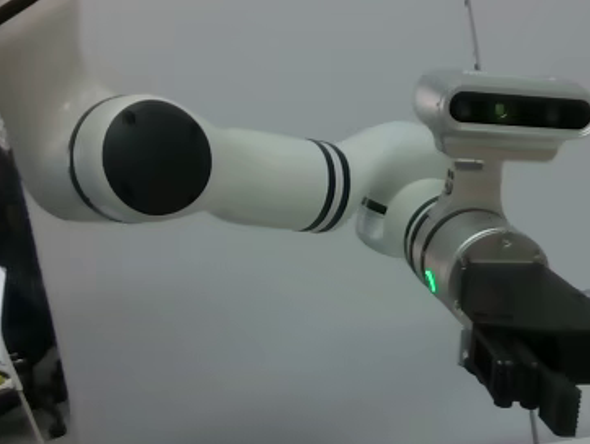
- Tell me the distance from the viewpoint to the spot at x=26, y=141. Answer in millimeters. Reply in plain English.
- The camera sees the spot at x=26, y=141 at a depth of 498 millimeters.
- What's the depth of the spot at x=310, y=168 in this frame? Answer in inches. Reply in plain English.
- The estimated depth of the spot at x=310, y=168 from the camera is 22.3 inches.
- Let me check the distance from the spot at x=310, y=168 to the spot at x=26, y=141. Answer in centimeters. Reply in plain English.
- The Euclidean distance from the spot at x=310, y=168 to the spot at x=26, y=141 measures 15.4 centimeters.
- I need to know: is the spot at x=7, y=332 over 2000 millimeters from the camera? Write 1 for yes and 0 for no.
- 1
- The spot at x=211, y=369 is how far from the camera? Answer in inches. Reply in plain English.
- Along the camera's viewing axis, the spot at x=211, y=369 is 35.2 inches out.
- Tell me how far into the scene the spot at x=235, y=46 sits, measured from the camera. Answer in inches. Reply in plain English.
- Measured from the camera, the spot at x=235, y=46 is 33.7 inches away.
